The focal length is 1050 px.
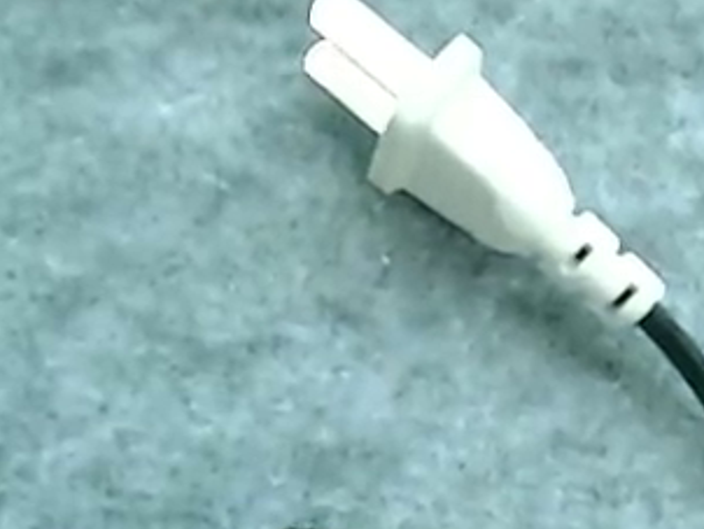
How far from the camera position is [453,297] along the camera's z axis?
136mm

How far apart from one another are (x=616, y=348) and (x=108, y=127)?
0.072 meters

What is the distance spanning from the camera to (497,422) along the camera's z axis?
0.435 ft

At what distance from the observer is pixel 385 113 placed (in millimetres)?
128

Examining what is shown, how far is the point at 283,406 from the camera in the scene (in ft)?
0.434

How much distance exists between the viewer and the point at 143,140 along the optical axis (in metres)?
0.141

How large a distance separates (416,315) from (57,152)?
0.167 ft

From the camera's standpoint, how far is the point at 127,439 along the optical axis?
0.131m

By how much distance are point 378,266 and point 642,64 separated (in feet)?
0.153

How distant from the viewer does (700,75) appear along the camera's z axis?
0.478 feet

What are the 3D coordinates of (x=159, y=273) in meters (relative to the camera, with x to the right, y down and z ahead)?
(-0.025, 0.001, 0.136)

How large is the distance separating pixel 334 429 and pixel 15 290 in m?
0.044

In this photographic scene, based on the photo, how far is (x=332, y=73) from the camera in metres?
0.131

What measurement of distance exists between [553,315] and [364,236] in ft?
0.088

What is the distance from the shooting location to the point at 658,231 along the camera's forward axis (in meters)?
0.140

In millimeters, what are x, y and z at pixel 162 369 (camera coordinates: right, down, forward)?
(-24, 13, 133)

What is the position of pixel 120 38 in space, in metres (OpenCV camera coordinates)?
(-0.030, -0.030, 0.144)
